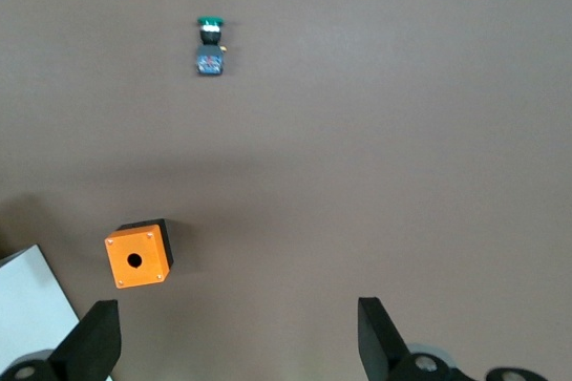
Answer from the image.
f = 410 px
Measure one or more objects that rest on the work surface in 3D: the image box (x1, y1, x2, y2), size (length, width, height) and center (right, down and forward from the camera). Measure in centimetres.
small toy figurine: [196, 16, 226, 76], [7.9, 3.8, 2.6], [-10.6, -20.6, 56.3] cm
orange and black cube: [105, 219, 173, 289], [8.4, 8.4, 6.8], [-21.4, 8.8, 61.2] cm

